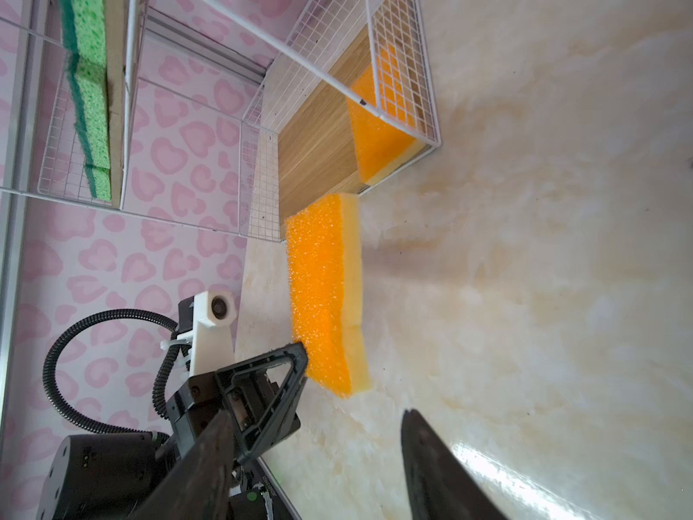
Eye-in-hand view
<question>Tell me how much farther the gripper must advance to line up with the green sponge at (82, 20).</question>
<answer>5.1 inches ahead.</answer>
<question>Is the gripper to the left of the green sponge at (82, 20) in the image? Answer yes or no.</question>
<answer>No.</answer>
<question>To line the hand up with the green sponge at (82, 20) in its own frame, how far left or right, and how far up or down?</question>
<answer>Move the gripper 4.7 inches to the left and 4.9 inches up.</answer>
